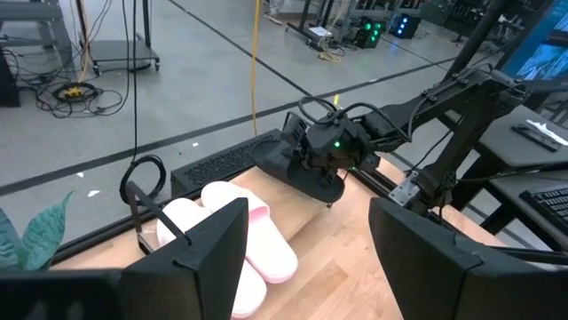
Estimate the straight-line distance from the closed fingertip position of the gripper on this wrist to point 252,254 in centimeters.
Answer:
43.7

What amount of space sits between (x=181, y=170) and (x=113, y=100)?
1.62 metres

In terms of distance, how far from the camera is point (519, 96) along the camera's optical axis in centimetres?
50.9

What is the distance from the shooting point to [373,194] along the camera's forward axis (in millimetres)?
841

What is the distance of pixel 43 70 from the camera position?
2.20 metres

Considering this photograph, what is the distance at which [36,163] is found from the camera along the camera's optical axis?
1648 mm

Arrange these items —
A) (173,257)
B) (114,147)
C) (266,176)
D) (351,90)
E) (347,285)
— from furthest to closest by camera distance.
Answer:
(351,90) → (114,147) → (266,176) → (347,285) → (173,257)

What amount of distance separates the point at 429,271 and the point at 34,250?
0.45m

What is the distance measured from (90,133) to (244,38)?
254.1 cm

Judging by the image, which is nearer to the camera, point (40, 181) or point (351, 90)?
point (40, 181)

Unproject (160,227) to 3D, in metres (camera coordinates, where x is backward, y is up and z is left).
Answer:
(-0.503, -0.113, 0.222)

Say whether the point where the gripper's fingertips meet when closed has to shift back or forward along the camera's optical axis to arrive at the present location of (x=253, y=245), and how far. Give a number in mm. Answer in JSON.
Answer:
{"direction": "forward", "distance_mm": 422}

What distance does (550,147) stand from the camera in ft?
3.29

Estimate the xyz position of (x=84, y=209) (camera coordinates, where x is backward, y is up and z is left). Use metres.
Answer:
(-1.500, -0.245, 1.062)

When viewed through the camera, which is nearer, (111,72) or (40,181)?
(40,181)

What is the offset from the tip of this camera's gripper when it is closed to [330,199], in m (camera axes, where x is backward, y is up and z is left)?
(-0.534, -0.063, -0.089)

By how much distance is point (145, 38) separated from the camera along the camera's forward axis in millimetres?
2743

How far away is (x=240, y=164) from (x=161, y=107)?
1512mm

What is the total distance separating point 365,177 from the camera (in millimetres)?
866

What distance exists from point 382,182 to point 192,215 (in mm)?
578

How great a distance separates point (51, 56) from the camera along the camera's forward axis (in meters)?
2.28

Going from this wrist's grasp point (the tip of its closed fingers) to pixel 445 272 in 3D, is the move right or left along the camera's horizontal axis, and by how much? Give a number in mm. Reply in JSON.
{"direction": "right", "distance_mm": 26}

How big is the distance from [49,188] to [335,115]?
1740 millimetres

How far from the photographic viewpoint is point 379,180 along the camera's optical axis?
874 mm

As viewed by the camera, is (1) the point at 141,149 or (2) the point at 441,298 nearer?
(2) the point at 441,298

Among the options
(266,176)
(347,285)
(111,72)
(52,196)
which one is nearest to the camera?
(347,285)

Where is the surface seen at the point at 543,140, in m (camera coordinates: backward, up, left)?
(-1.024, 0.079, -0.928)
